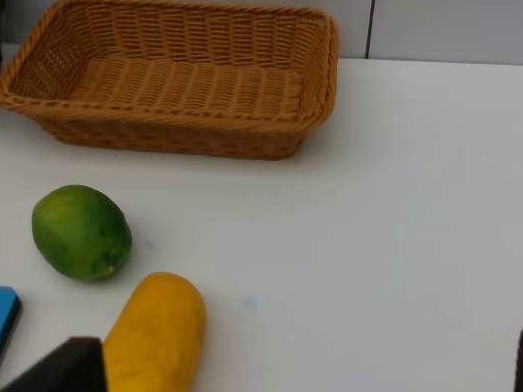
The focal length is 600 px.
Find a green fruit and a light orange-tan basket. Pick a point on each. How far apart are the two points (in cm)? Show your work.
Green fruit: pixel (81, 232), depth ≈ 42.4 cm
Light orange-tan basket: pixel (114, 72), depth ≈ 64.9 cm
Gap in the image plane ≈ 17.1 cm
Depth gap = 64.9 − 42.4 = 22.5 cm
Straight-line distance = √(gap in the image plane² + depth gap²) = √(17.1² + 22.5²) = 28.3 cm
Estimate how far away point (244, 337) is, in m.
0.43
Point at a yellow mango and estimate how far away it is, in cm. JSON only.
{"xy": [153, 345], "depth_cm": 36.4}
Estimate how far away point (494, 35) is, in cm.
65.3
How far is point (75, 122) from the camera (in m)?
0.53
